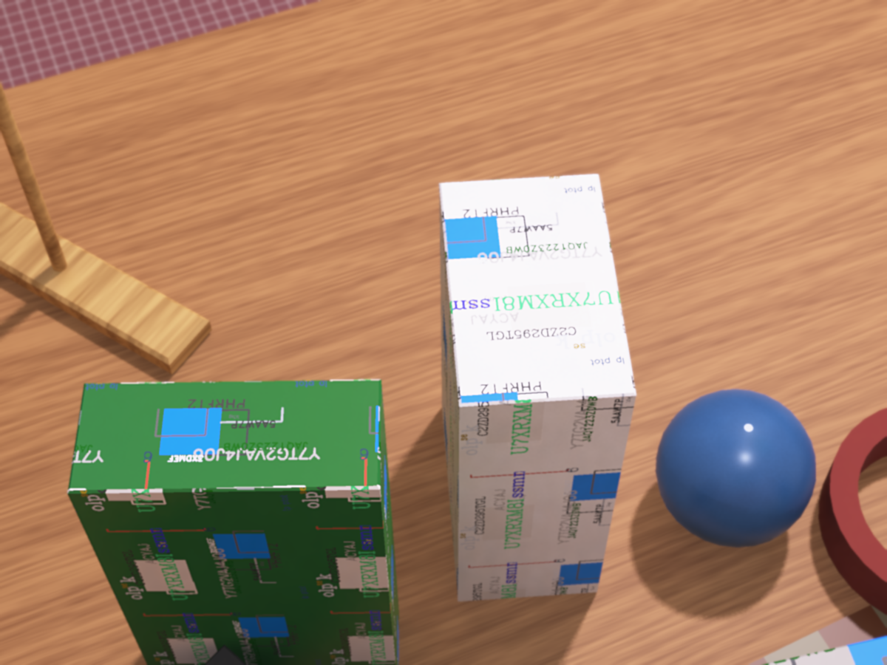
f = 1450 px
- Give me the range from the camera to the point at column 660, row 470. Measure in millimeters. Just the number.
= 606
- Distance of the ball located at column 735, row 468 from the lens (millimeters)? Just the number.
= 580
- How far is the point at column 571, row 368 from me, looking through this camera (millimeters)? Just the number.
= 491
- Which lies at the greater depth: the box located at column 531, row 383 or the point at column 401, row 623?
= point at column 401, row 623
